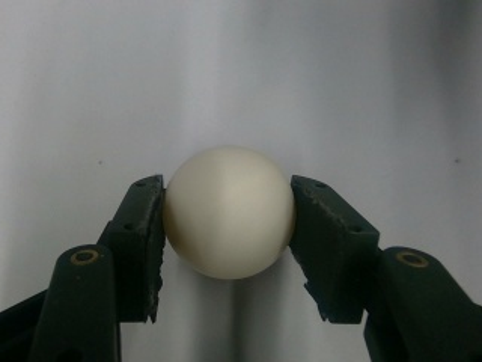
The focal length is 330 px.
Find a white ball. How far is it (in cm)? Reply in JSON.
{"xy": [228, 207], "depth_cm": 7.4}
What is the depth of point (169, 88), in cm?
14.4
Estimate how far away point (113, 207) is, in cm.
13.6
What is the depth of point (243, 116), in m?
0.14
